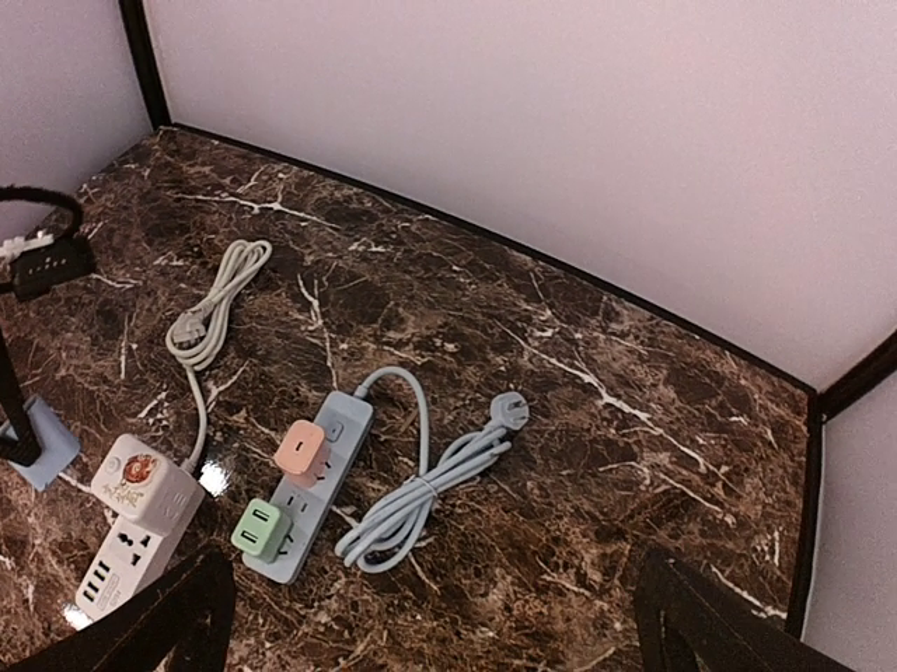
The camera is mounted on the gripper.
Find: distance between gripper tips and the socket at <344, 416>. Give it in millimeters. A rough figure will do.
=> 327 millimeters
The green plug at <262, 525> within 100 millimeters of the fingers' ends?
=> No
